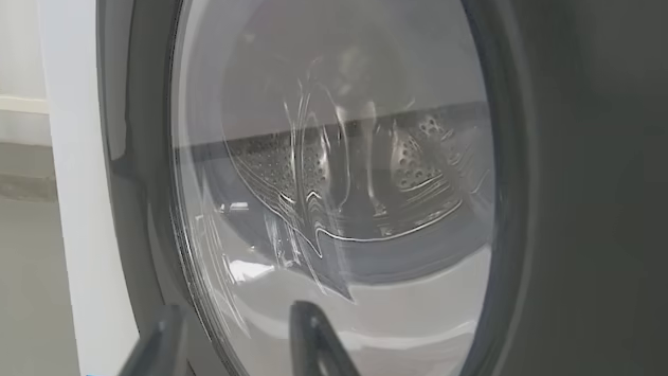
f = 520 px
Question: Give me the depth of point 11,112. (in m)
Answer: 1.115

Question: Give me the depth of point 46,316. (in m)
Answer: 0.757

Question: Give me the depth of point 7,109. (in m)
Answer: 1.077

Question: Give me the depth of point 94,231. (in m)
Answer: 0.461

